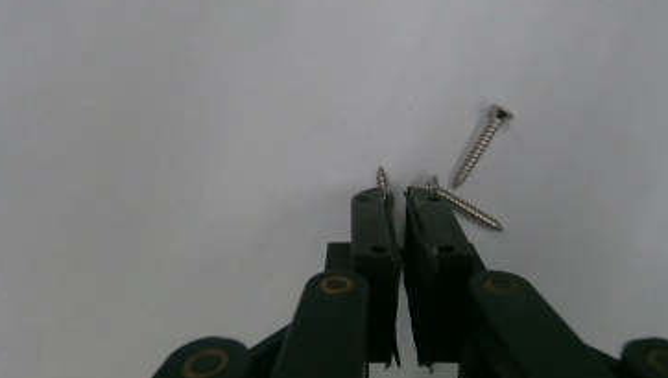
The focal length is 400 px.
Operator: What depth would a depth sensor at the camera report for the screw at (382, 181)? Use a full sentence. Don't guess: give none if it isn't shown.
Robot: From where the picture was taken, the screw at (382, 181) is about 4.3 in away.
